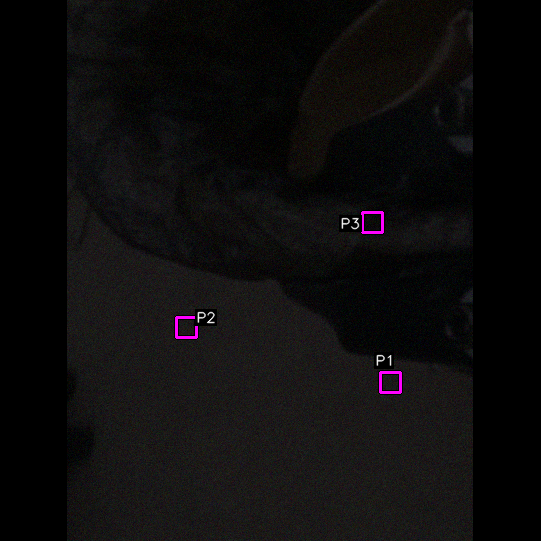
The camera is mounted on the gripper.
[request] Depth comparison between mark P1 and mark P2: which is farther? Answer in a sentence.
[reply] That's mark P2.
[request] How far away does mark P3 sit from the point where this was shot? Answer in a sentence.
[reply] I'd say 113 millimetres.
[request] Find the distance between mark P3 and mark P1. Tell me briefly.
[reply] Looks like 654 millimetres.
